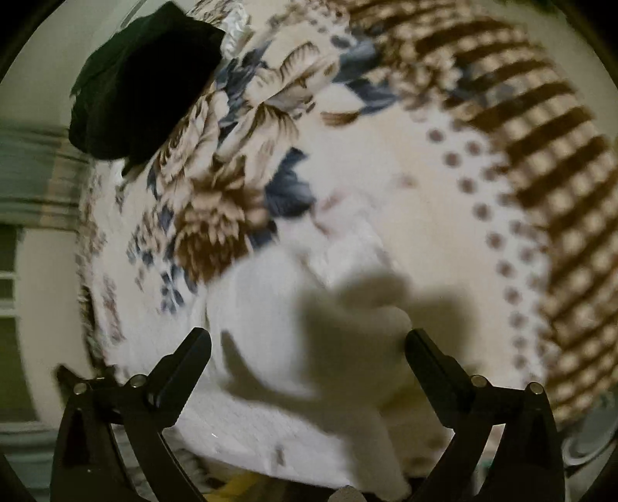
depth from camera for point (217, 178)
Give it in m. 0.260 meters.
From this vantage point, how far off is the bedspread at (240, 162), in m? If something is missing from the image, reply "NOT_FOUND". 0.238 meters.
